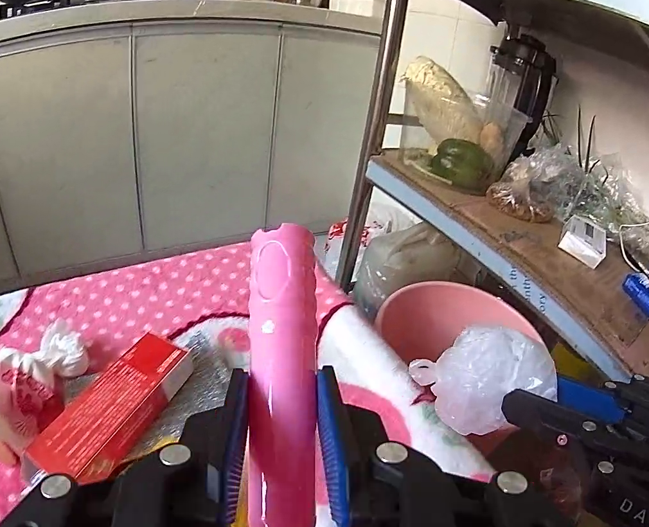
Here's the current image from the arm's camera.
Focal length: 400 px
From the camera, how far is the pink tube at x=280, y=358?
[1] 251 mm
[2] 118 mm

2

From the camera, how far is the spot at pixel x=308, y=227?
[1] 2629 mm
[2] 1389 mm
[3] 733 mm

2

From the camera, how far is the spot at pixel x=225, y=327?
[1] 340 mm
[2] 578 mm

1

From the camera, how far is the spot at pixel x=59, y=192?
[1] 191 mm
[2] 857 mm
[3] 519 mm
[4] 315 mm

2

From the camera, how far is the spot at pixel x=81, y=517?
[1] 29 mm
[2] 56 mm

2

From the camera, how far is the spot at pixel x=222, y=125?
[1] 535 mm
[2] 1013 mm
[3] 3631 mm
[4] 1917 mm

2

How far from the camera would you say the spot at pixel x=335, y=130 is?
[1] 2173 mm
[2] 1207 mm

2

